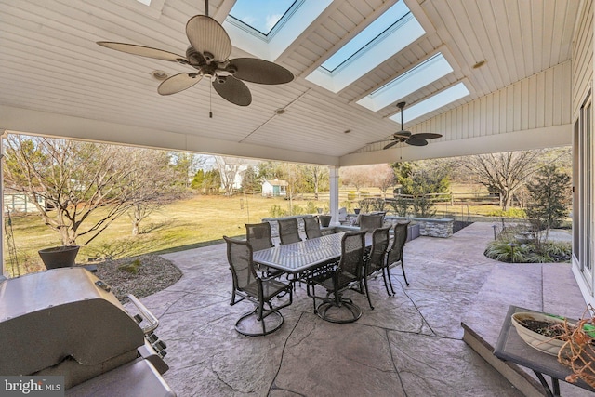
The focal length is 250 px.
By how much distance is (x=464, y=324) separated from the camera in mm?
2494

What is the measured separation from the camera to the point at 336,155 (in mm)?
8727

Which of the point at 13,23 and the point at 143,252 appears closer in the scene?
the point at 13,23

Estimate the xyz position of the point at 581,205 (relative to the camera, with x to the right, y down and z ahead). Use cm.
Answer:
(381, 10, 338)

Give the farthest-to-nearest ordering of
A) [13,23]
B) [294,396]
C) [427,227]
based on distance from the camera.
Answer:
[427,227] > [13,23] > [294,396]

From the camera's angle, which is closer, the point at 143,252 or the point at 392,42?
the point at 392,42

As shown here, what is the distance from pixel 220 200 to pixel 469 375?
24.5ft

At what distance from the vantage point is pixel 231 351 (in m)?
2.41

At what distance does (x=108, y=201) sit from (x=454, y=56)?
23.7 feet

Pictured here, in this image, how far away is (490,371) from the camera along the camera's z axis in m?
2.08

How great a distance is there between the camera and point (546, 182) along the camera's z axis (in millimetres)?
5895

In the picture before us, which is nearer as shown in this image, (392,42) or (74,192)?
(392,42)

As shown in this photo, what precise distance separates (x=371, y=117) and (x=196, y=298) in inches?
207

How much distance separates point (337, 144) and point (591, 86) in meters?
5.40

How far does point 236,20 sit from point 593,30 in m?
3.56

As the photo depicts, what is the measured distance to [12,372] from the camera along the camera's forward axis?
0.76 m

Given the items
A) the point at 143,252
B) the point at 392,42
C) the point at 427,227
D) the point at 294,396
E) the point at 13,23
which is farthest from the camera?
the point at 427,227

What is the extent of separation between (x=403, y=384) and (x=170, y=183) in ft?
21.4

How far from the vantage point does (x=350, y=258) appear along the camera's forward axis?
2.98m

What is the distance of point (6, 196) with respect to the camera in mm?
4352

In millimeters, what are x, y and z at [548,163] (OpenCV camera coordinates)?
(8331, -1175, 8375)

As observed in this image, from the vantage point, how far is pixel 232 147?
234 inches

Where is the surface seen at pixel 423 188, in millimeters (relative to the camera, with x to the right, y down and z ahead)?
(4540, -369, 9078)
